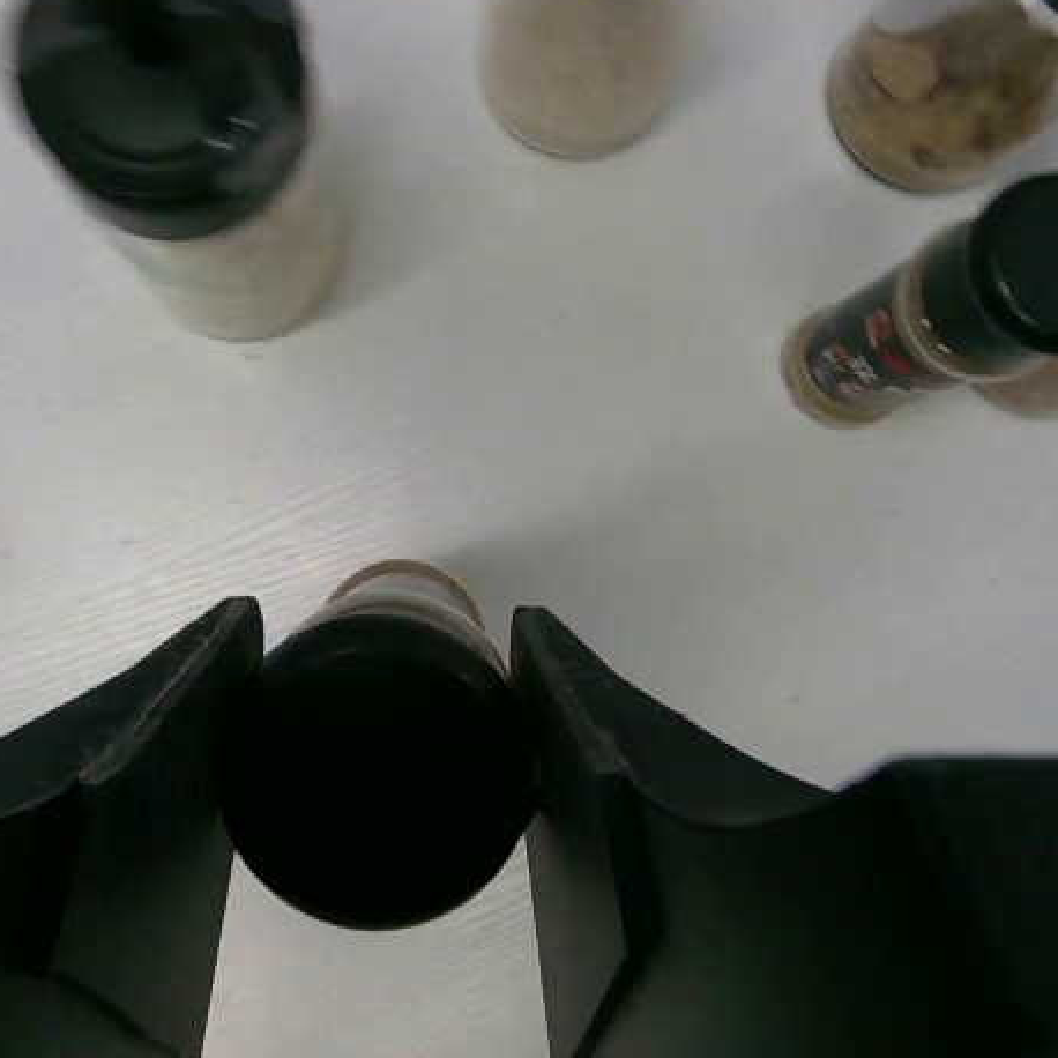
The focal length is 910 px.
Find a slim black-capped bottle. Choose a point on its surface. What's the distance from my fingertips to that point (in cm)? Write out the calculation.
Where the fingertips would meet: pixel (386, 621), depth: about 14.9 cm
Slim black-capped bottle: pixel (377, 758), depth: about 10.9 cm
Forward = object depth - fingertip depth = 10.9 - 14.9 = -4.0 cm
Right of the fingertips: about 0.0 cm
Down from the fingertips: about 1.2 cm
Total distance = sqrt(forward^2 + right^2 + down^2) = sqrt((-4.0)^2 + 0.0^2 + 1.2^2) = 4.2 cm
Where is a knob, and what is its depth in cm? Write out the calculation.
Pixel: (176, 135)
Edges: (17, 95), (306, 95)
Size in pixels = 306 - 17 = 289 px
Physical size: about 5.7 cm
Distance = focal length * physical size / size in pixels = 910 * 5.7 / 289 = 17.9 cm
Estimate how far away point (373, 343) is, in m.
0.286
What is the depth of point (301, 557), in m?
0.282
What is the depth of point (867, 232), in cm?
29.2
